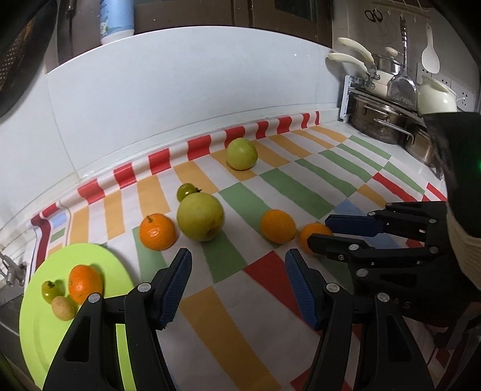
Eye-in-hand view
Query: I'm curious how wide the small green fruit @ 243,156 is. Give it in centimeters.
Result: 4.7 centimetres
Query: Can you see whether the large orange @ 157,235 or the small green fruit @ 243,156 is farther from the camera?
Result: the small green fruit
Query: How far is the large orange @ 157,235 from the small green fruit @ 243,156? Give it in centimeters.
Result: 16.5 centimetres
